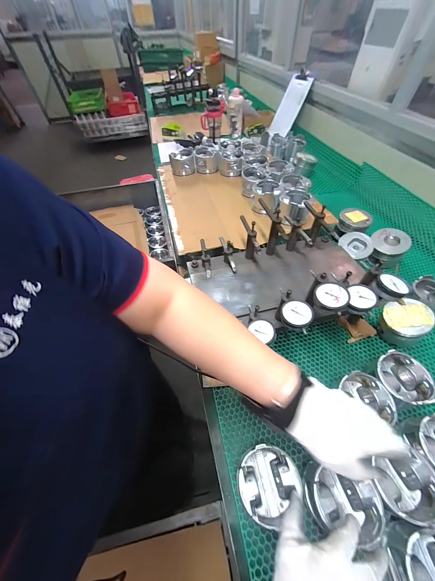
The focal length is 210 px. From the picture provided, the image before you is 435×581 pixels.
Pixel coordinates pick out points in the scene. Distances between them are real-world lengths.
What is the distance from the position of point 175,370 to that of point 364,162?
1.492 meters

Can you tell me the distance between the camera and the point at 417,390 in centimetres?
45.8

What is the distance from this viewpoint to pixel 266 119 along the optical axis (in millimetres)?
1561

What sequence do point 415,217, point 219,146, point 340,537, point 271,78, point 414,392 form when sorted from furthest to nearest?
point 271,78, point 219,146, point 415,217, point 414,392, point 340,537

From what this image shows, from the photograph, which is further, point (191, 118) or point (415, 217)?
point (191, 118)

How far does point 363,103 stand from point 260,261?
100.9 centimetres

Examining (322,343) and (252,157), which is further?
(252,157)

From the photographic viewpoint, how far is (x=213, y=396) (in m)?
0.498

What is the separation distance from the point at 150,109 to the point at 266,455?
9.369ft

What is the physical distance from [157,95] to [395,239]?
2384 millimetres

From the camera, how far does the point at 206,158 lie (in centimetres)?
92.4

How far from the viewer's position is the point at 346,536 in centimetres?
27.9

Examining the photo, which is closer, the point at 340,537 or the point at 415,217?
the point at 340,537

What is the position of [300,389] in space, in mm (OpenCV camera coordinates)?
(98, 117, 254)

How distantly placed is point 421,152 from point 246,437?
1130 millimetres

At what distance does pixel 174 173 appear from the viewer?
0.972 meters

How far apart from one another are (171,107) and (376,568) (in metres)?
2.926

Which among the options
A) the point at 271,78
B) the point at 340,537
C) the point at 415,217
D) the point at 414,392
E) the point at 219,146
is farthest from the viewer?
the point at 271,78

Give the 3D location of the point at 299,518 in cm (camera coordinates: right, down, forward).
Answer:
(11.2, 31.1, 29.4)

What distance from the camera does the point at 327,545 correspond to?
271 mm

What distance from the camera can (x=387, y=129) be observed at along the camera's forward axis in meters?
0.872

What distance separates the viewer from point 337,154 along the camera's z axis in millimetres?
1095

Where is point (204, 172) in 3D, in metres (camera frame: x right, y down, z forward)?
(-0.056, -0.531, 0.967)
